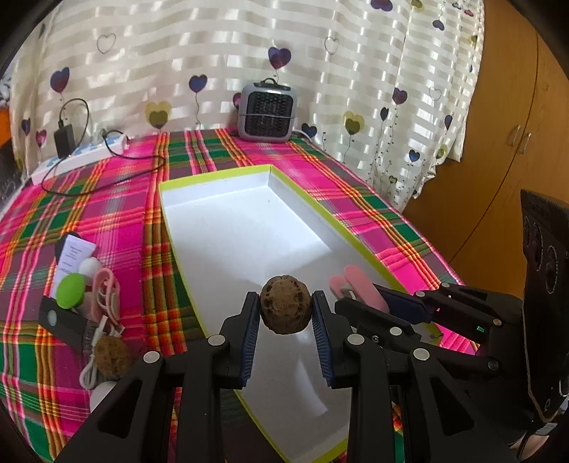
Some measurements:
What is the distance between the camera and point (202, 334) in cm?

Relative to the camera, point (202, 334) sits at a depth of 14.1 cm.

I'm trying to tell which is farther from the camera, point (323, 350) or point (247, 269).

Measured from the camera, the farther of point (323, 350) and point (247, 269) is point (247, 269).

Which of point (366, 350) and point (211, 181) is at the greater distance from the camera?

Out of point (366, 350) and point (211, 181), the one further from the camera is point (211, 181).

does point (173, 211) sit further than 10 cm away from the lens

yes

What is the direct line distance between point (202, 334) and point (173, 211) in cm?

The distance from point (202, 334) to point (173, 211) is 15.0 cm.

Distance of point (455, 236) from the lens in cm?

The distance from the camera to point (455, 236) is 74.9 cm.

